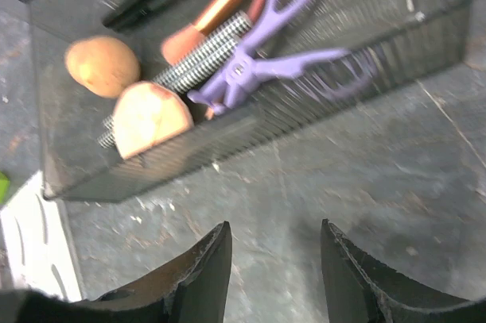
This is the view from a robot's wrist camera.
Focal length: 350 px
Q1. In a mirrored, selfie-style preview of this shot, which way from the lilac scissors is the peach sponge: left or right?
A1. right

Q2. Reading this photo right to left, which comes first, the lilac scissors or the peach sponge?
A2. the lilac scissors

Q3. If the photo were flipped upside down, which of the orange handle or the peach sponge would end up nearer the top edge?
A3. the peach sponge

